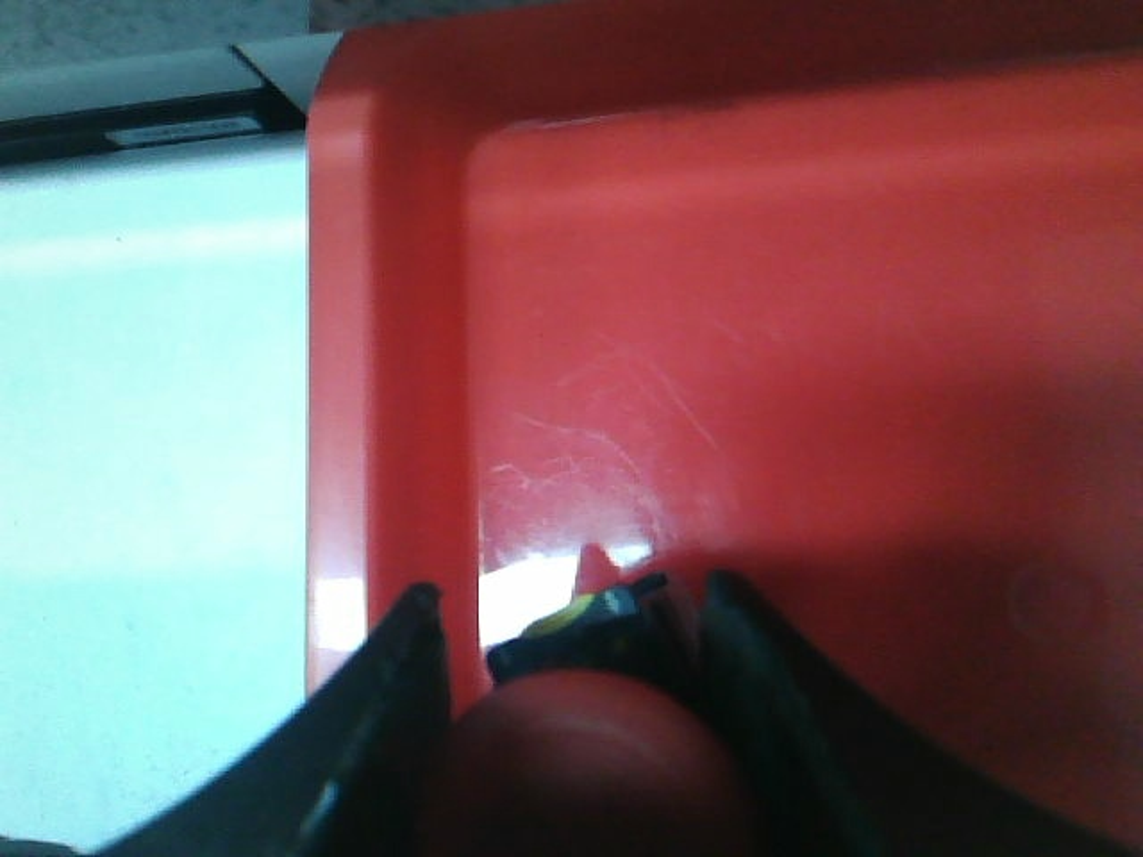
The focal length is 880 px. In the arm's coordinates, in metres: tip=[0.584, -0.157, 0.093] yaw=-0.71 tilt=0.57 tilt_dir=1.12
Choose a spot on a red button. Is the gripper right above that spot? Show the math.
Red button: at (600, 766)
Going straight down, the gripper lands at: (588, 649)
Offset right in the image ≈ 0.005 m
Offset up in the image ≈ -0.010 m
Image right, in the arm's axes = (cos(yaw), sin(yaw)) = (cos(-0.71), sin(-0.71)) = (0.758, -0.652)
Image up, in the arm's axes = (-sin(yaw), cos(yaw)) = (0.652, 0.758)
Move = offset right · image right + offset up · image up = 0.005 · (0.758, -0.652) + (-0.010) · (0.652, 0.758) = (-0.003, -0.011) m
Goal = tip + move = (0.584, -0.157) + (-0.003, -0.011) = (0.581, -0.168) m
Distance to move = √((-0.003)² + (-0.011)²) = 0.011 m
Lined up (within 0.02 m)? 0.011 < 0.02, so yes
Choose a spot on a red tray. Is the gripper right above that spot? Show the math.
Red tray: at (804, 359)
Going straight down, the gripper lands at: (588, 649)
Offset right in the image ≈ 0.037 m
Offset up in the image ≈ 0.053 m
Image right, in the arm's axes = (cos(yaw), sin(yaw)) = (cos(-0.71), sin(-0.71)) = (0.758, -0.652)
Image up, in the arm's axes = (-sin(yaw), cos(yaw)) = (0.652, 0.758)
Move = offset right · image right + offset up · image up = 0.037 · (0.758, -0.652) + 0.053 · (0.652, 0.758) = (0.063, 0.016) m
Goal = tip + move = (0.584, -0.157) + (0.063, 0.016) = (0.647, -0.141) m
Distance to move = √(0.063² + 0.016²) = 0.065 m
Lined up (within 0.02 m)? 0.065 ≥ 0.02, so no
